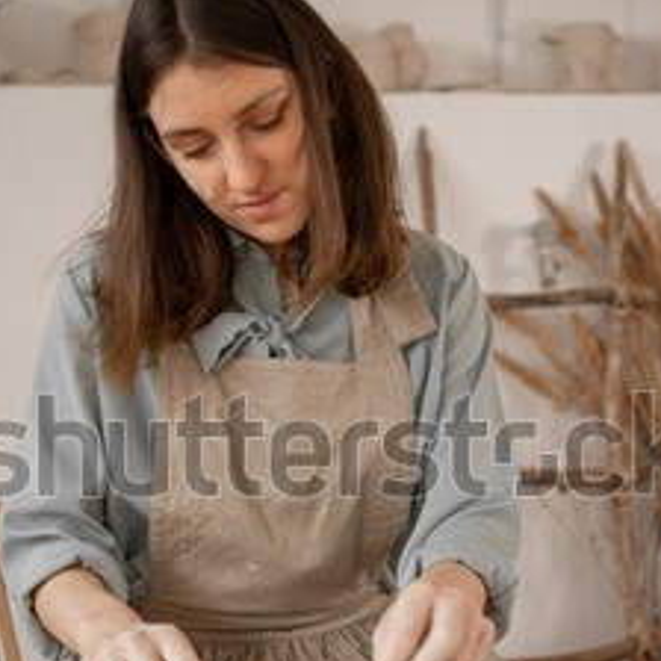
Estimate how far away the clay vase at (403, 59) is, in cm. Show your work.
Edges: (396, 22), (418, 90)
Real span ≈ 12.7 cm
Span in the image = sqrt((418 - 396)^2 + (90 - 22)^2) = 71 px
Focal length ≈ 1490 px
Depth = focal length * real span / span in the image = 1490 * 12.7 / 71 = 266.5 cm
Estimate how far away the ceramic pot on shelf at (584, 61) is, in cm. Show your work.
Edges: (542, 39), (618, 39)
Real span ≈ 13.9 cm
Span in the image = 618 - 542 = 76 px
Depth = focal length * real span / span in the image = 1490 * 13.9 / 76 = 272.5 cm
